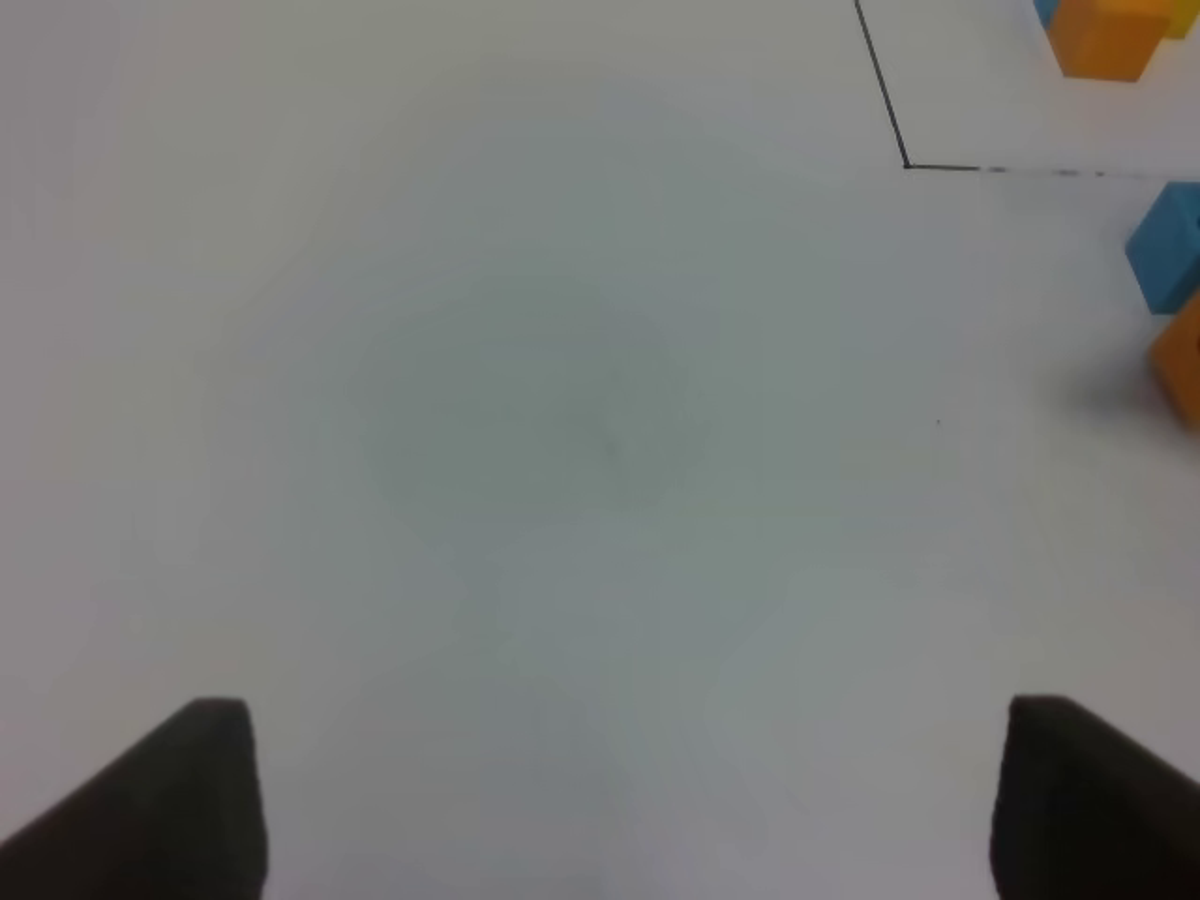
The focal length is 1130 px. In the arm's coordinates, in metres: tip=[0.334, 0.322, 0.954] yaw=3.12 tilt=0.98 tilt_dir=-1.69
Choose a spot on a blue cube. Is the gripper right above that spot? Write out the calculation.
Blue cube: pixel (1167, 244)
Going straight down, the gripper lands: below the picture
Error right in the picture ≈ 0.257 m
Error up in the picture ≈ 0.287 m
Picture right, in the arm's axes = (cos(yaw), sin(yaw)) = (cos(3.12), sin(3.12)) = (-1.000, 0.022)
Picture up, in the arm's axes = (-sin(yaw), cos(yaw)) = (-0.022, -1.000)
Move = error right × picture right + error up × picture up = 0.257 × (-1.000, 0.022) + 0.287 × (-0.022, -1.000) = (-0.263, -0.281) m
Target = tip + move = (0.334, 0.322) + (-0.263, -0.281) = (0.071, 0.041) m
Length of the move = √((-0.263)² + (-0.281)²) = 0.385 m
Lined up (within 0.02 m)? 0.385 ≥ 0.02, so no
